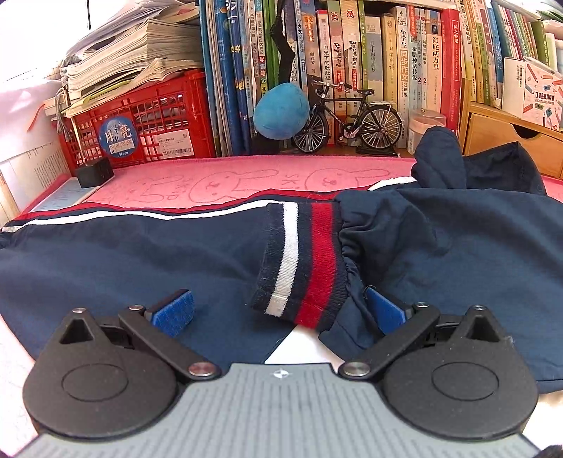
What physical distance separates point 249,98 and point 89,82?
250mm

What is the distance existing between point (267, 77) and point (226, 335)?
312 mm

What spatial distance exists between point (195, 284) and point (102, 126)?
0.392 metres

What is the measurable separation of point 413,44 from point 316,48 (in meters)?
0.140

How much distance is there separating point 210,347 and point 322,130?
316 mm

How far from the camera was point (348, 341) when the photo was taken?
4.35 inches

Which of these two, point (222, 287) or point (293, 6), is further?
point (293, 6)

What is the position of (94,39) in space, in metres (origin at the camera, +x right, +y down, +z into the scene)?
(-0.284, -0.286, 0.242)

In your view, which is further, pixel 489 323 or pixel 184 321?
pixel 184 321

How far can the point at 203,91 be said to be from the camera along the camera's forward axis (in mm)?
311

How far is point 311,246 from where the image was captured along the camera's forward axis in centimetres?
13.4

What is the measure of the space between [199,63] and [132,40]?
0.339 feet

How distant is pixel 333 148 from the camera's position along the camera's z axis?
0.358 m

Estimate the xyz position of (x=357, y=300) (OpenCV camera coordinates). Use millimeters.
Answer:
(38, 36, 123)

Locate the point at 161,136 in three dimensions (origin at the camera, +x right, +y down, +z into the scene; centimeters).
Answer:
(-18.2, -13.9, 35.3)

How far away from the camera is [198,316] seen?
134 mm

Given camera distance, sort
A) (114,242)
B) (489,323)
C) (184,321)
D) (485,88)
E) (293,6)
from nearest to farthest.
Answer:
(489,323) < (184,321) < (114,242) < (293,6) < (485,88)

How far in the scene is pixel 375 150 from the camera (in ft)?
1.130

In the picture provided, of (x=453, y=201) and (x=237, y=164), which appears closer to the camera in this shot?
(x=453, y=201)

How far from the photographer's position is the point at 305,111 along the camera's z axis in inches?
12.22

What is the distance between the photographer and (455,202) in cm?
16.4

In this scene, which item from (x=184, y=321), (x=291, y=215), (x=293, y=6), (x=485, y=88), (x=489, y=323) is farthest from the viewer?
(x=485, y=88)

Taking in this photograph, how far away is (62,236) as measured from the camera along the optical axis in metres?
0.220
